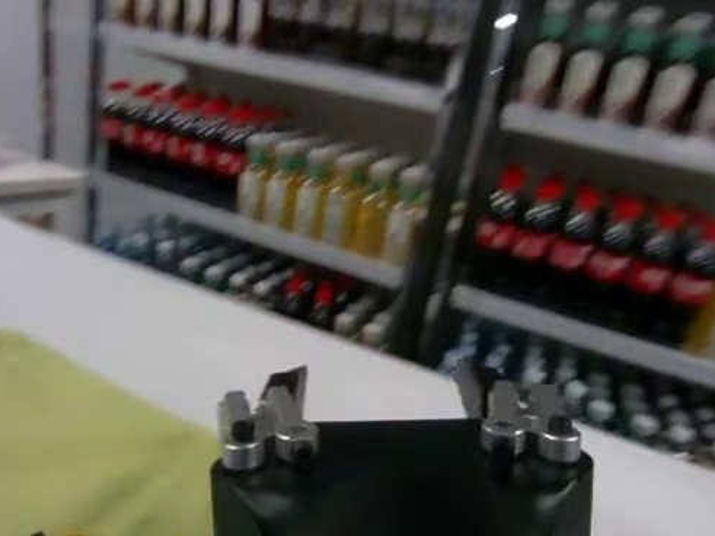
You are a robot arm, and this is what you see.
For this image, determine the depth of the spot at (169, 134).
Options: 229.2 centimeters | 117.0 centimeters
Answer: 117.0 centimeters
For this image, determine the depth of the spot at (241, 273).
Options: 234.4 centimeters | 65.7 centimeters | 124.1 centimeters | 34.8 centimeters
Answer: 124.1 centimeters
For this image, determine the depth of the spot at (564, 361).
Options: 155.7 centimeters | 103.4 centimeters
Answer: 103.4 centimeters
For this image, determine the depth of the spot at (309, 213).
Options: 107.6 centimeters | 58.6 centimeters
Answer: 107.6 centimeters
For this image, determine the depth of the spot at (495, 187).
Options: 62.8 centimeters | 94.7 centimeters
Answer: 94.7 centimeters
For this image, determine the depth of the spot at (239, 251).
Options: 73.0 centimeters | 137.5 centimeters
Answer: 137.5 centimeters
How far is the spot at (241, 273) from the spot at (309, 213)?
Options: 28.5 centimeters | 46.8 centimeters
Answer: 28.5 centimeters
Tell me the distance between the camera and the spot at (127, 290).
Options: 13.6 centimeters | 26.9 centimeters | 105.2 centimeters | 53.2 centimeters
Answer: 53.2 centimeters
